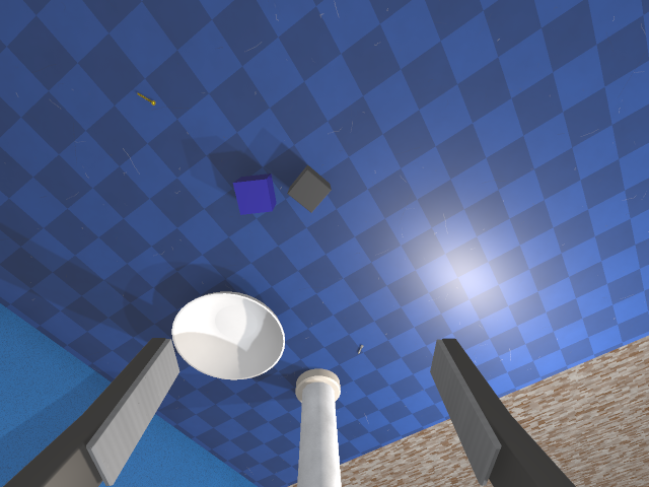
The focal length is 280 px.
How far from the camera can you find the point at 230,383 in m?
0.56

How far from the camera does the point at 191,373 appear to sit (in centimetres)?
54.3

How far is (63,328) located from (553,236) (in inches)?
33.54

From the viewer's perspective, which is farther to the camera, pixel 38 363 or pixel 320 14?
pixel 38 363

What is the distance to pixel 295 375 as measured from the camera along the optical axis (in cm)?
55.4

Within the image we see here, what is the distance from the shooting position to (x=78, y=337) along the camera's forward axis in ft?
1.63

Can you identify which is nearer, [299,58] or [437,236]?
[299,58]

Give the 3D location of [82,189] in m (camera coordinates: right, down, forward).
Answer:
(-0.345, -0.077, 0.393)

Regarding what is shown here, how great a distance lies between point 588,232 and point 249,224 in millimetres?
544

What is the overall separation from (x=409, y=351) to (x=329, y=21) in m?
0.54

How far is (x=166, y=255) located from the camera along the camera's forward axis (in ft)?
1.44

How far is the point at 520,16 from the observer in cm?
32.9

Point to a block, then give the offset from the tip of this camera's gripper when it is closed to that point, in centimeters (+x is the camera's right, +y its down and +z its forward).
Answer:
(309, 189), offset (-1.2, -11.2, 26.2)

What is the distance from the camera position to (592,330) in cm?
53.2

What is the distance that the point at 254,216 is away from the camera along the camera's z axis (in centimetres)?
41.8

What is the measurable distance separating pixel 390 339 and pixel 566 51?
492 millimetres

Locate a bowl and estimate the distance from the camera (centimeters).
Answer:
[228, 336], 50.3 centimeters

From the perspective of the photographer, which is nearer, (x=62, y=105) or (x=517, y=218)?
(x=62, y=105)

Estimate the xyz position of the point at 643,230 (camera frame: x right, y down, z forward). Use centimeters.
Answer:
(52.0, -2.1, 44.9)
